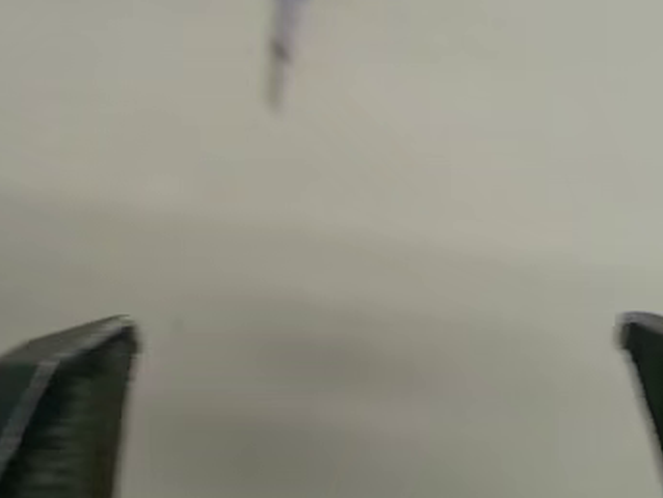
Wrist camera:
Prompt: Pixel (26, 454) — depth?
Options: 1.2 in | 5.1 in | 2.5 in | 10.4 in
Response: 2.5 in

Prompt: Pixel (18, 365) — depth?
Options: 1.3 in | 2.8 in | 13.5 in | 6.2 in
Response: 2.8 in

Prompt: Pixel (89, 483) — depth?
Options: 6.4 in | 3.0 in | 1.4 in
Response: 3.0 in

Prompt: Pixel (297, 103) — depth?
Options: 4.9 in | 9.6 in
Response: 9.6 in

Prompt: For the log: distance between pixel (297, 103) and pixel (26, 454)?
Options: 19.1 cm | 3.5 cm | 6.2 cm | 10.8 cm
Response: 19.1 cm

